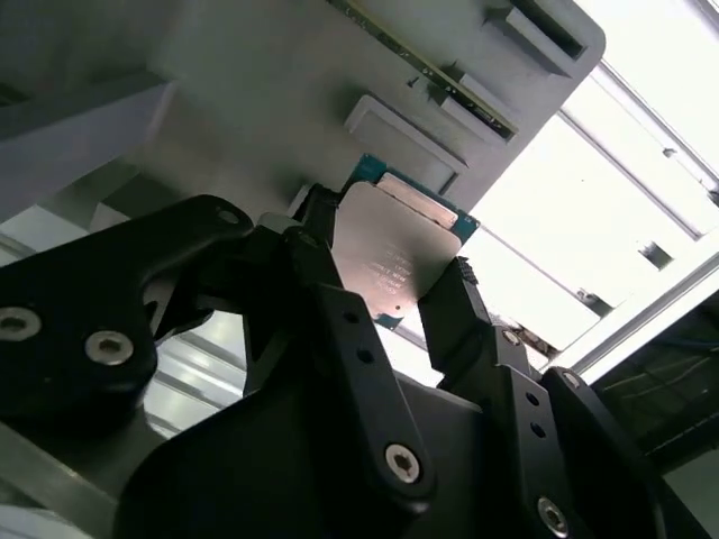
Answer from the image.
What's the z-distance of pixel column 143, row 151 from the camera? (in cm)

20.2

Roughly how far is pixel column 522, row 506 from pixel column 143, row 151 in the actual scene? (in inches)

8.0

